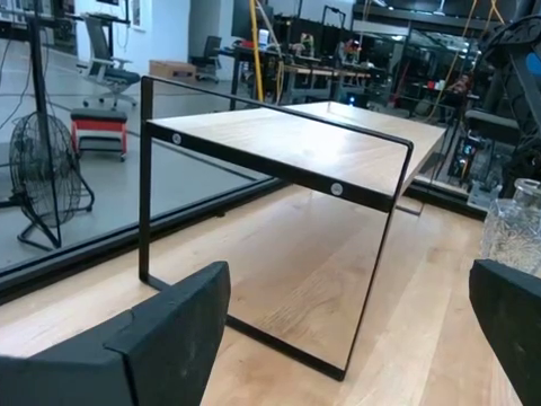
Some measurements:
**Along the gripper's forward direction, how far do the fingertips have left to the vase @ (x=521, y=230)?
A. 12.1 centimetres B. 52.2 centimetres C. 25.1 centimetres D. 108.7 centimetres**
C

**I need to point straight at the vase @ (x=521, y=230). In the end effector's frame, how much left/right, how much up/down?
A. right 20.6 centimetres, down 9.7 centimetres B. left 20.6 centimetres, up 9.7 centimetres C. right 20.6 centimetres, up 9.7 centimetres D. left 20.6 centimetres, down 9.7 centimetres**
A

